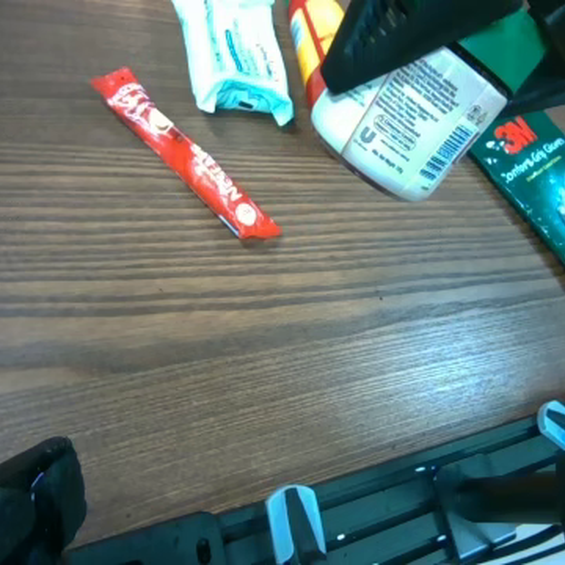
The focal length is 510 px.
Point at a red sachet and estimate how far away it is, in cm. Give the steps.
Pixel: (192, 164)
Edges: (107, 76), (261, 237)
Size in the image = √((261 − 107)² + (237 − 76)²) = 223 px
Real size ≈ 14.6 cm
Distance from the camera = focal length × real size / size in the image = 510 × 14.6 / 223 = 33.4 cm
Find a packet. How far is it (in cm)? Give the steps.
Pixel: (234, 52)
Edges: (189, 70), (280, 52)
Size in the image = √((280 − 189)² + (70 − 52)²) = 93 px
Real size ≈ 6.9 cm
Distance from the camera = focal length × real size / size in the image = 510 × 6.9 / 93 = 37.8 cm
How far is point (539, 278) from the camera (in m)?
0.437
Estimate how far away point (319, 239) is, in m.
0.364
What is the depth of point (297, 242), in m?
0.356
